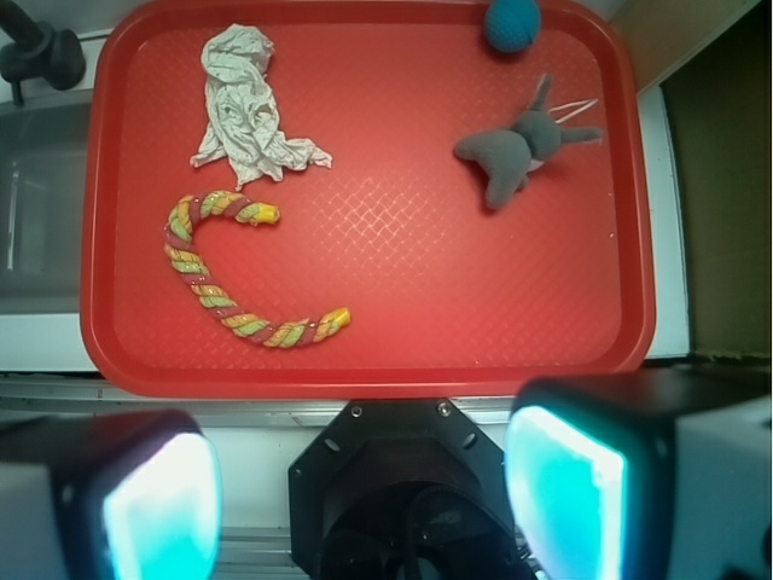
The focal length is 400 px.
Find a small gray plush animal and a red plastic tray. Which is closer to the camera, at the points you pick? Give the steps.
Small gray plush animal: pixel (515, 152), depth: about 26.9 cm
Red plastic tray: pixel (362, 349), depth: about 29.7 cm
Depths: 26.9 < 29.7
Closer: small gray plush animal
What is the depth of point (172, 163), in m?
0.304
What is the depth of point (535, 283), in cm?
30.2
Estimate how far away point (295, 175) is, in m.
0.304
